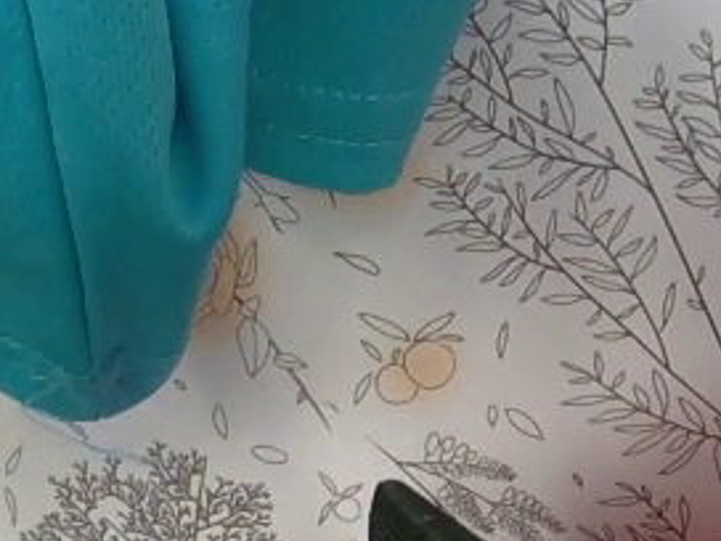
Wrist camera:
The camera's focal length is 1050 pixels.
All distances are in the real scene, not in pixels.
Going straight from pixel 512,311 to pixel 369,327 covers 26 millimetres.
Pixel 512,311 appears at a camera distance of 199 millimetres.
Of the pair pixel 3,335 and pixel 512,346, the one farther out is pixel 512,346.
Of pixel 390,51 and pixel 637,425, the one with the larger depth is pixel 637,425.
